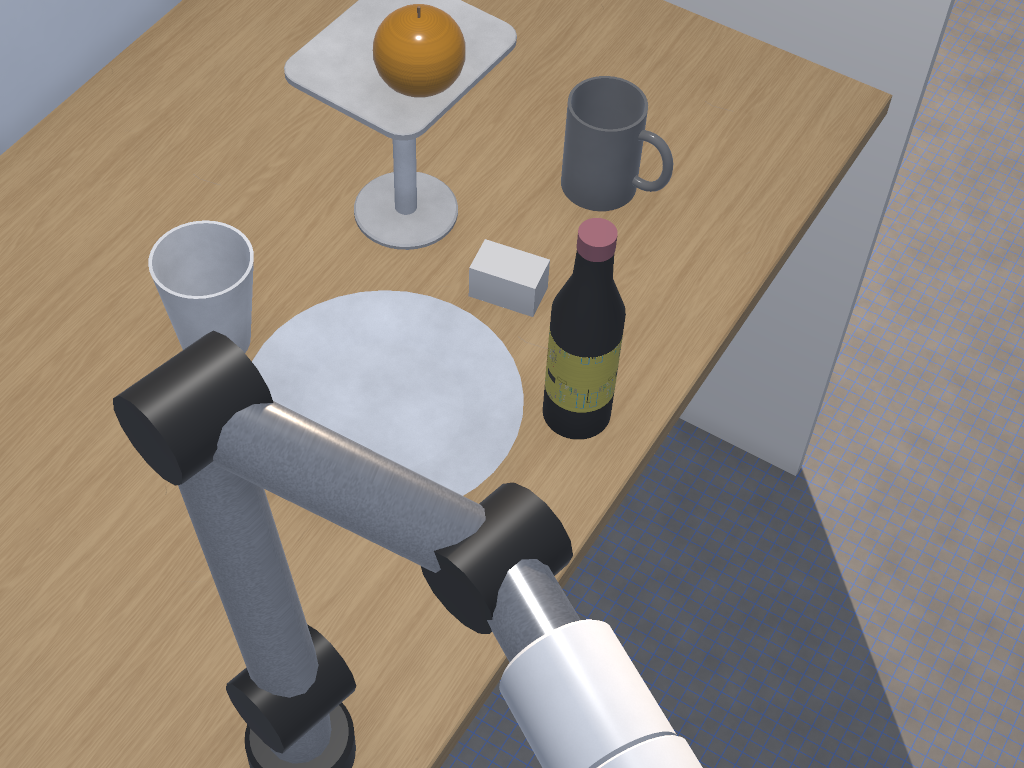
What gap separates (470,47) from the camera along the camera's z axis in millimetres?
1348

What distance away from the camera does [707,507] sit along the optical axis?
229.8cm

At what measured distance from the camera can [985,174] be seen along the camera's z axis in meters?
2.734

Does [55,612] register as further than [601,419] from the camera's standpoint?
No

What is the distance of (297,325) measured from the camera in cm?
139.8

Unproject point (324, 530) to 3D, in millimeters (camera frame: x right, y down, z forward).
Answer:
(-154, 120, 1287)

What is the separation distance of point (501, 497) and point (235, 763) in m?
0.391

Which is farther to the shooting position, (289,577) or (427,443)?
(427,443)

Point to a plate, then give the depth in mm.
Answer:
(401,382), 1376 mm

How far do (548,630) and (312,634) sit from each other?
270 millimetres

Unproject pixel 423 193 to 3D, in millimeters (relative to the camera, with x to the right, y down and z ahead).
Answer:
(-85, -184, 1509)

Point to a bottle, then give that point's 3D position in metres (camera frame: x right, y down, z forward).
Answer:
[585,338], at (0.058, -0.036, 1.240)

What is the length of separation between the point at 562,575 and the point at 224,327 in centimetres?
35.7

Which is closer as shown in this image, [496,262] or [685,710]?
[496,262]

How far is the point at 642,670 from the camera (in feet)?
7.005

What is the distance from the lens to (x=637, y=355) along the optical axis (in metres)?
1.409

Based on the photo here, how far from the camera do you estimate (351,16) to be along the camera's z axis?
4.485 feet

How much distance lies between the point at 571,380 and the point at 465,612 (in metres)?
0.414

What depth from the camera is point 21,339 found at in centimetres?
139.5
